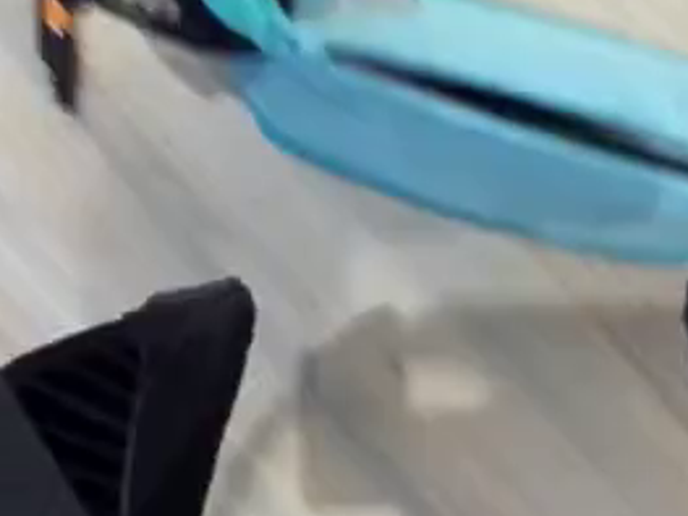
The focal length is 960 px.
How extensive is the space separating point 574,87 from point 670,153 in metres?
0.039

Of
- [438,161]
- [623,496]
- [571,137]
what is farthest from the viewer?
[623,496]

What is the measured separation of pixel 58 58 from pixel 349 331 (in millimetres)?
167

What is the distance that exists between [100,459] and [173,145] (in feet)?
0.927

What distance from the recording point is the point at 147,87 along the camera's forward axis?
42.0cm

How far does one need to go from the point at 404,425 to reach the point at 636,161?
6.15 inches

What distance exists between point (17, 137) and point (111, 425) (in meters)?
0.299

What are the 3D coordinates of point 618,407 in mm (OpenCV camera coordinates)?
(115, 63, 392)

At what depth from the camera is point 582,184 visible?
327mm

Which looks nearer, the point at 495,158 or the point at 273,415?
the point at 495,158

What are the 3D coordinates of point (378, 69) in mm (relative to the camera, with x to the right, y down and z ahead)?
(11, -62, 313)

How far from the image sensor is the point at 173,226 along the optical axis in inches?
16.41

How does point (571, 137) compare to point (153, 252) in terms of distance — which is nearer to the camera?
point (571, 137)

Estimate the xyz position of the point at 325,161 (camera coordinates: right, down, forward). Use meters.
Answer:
(-0.007, -0.039, 0.387)

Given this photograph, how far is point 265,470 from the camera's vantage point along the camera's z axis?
409mm

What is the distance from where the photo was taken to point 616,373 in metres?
0.392

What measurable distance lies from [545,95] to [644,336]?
0.443 feet

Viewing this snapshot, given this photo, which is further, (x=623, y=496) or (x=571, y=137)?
(x=623, y=496)

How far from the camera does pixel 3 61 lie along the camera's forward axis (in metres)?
0.428

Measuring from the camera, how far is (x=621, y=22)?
39.5 centimetres

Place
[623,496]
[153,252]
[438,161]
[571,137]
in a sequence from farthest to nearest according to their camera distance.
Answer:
[153,252] → [623,496] → [438,161] → [571,137]

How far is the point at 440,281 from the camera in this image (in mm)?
402

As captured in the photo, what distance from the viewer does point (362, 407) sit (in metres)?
0.405
